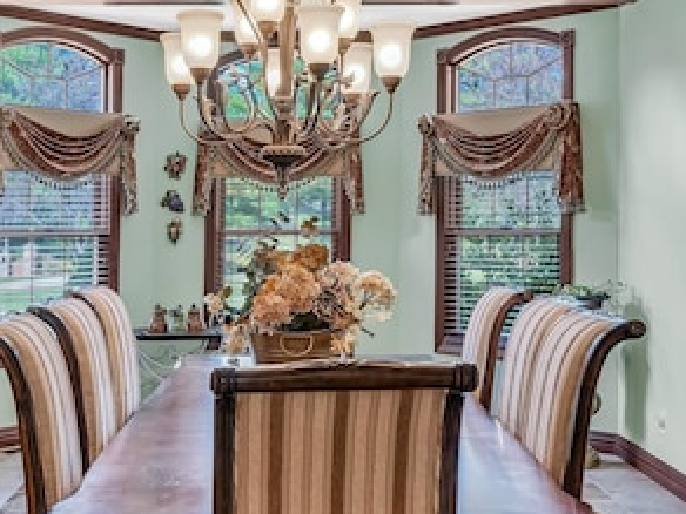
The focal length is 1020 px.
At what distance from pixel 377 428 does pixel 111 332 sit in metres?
1.97

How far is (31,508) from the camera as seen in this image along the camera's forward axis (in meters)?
2.54

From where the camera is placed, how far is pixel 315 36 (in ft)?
10.6

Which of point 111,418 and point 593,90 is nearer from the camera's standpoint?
point 111,418

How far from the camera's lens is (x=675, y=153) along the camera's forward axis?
546 cm

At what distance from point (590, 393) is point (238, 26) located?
2.04m

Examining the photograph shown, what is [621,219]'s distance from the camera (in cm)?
625

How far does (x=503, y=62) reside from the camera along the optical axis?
22.0 feet

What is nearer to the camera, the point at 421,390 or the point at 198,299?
the point at 421,390

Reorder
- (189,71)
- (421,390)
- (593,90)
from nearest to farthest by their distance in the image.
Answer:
1. (421,390)
2. (189,71)
3. (593,90)

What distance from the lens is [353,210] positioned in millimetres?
6941

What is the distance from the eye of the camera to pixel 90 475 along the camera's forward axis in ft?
8.03

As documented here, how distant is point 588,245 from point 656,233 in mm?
677

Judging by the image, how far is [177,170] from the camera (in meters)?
6.84

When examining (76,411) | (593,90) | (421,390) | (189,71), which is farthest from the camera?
(593,90)

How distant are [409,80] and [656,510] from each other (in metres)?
3.22

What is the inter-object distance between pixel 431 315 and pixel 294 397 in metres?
5.09

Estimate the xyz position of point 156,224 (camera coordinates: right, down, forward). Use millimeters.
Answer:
(-1274, -224, 6842)

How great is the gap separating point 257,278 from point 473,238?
3539 mm

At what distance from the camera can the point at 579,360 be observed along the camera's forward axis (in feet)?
9.12

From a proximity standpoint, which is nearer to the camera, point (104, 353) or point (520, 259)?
point (104, 353)

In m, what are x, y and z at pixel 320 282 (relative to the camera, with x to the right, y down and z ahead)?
(-0.07, 0.08, 3.13)

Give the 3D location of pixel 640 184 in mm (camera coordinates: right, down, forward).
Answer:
(1691, -416, 5951)
